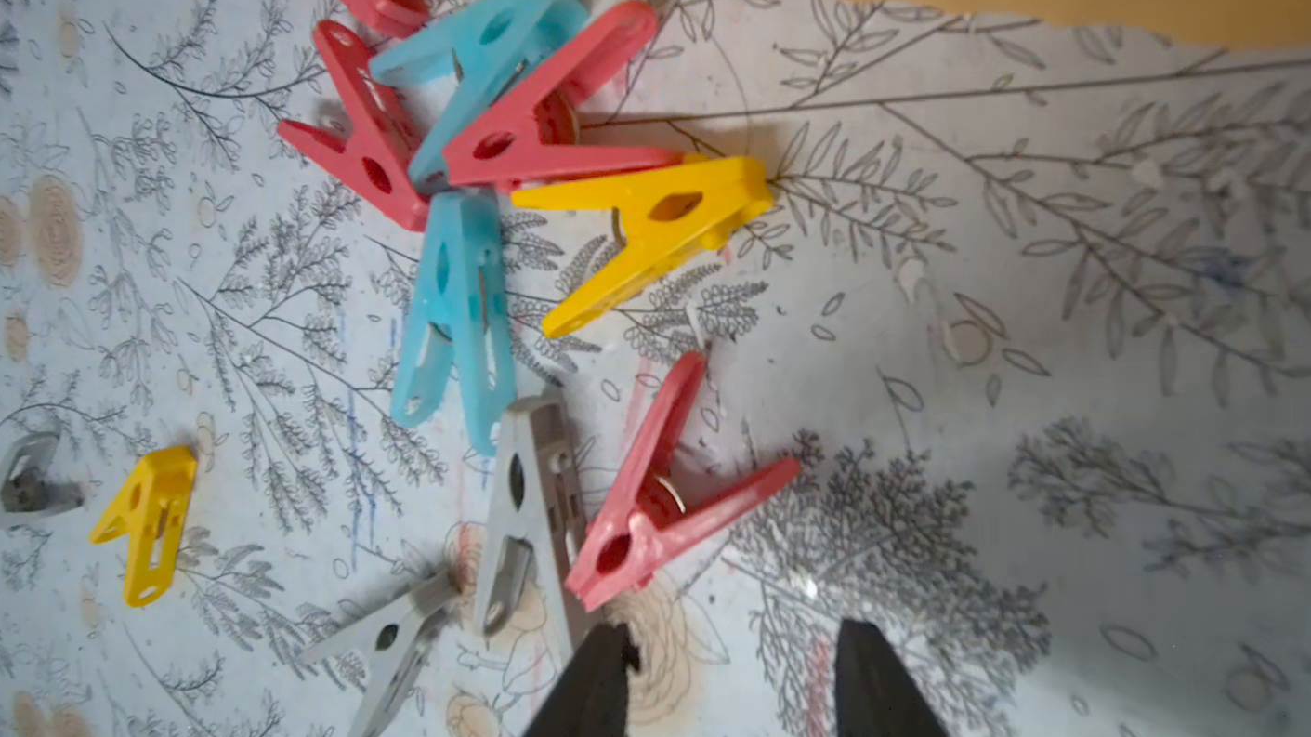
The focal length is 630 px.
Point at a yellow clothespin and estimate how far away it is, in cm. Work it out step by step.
Location: (148, 512)
Endpoints: (103, 515), (182, 532)
Apparent size = √((182 - 103)² + (532 - 515)²) = 81 px
True size ≈ 2.6 cm
Depth = focal length · true size / apparent size = 630 · 2.6 / 81 = 20.2 cm
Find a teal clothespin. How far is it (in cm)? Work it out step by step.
Location: (457, 322)
Endpoints: (409, 309), (508, 328)
Apparent size = √((508 - 409)² + (328 - 309)²) = 101 px
True size ≈ 2.3 cm
Depth = focal length · true size / apparent size = 630 · 2.3 / 101 = 14.3 cm
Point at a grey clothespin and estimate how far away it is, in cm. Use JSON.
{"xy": [396, 636], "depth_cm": 16.7}
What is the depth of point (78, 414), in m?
0.239
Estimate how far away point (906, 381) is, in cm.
11.6
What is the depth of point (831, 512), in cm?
12.4
